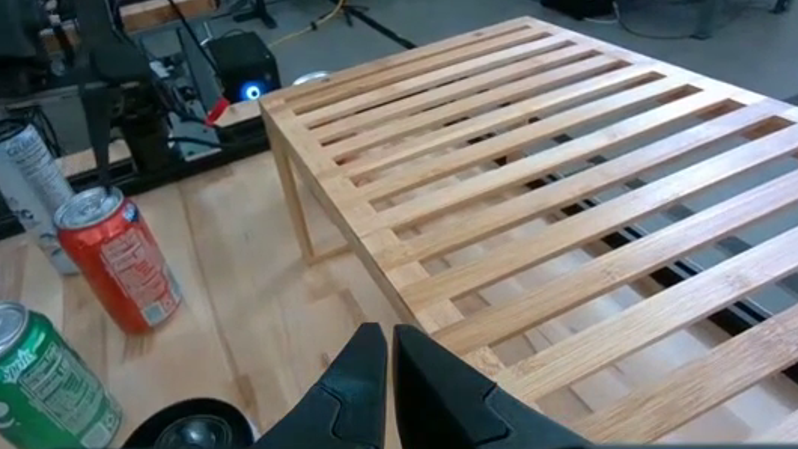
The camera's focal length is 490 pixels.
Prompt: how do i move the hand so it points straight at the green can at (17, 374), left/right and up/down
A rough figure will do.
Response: 0.21 m left, 0.11 m down

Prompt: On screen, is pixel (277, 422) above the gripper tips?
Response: No

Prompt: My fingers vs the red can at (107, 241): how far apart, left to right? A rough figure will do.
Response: 0.20 m left

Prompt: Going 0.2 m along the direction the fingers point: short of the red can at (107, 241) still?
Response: Yes

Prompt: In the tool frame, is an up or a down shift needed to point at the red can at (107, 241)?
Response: Down

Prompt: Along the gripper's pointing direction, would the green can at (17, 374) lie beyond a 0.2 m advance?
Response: No

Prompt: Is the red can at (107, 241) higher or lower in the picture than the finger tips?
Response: Higher

